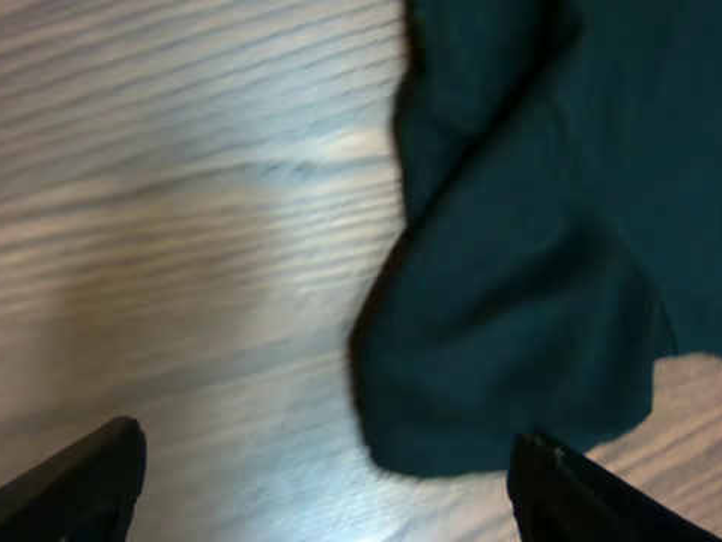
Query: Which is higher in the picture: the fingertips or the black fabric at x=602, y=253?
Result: the black fabric at x=602, y=253
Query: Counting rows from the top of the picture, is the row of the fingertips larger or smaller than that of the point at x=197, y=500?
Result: smaller
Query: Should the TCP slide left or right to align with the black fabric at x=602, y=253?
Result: right
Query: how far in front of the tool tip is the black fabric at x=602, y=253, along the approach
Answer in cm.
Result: 11.8
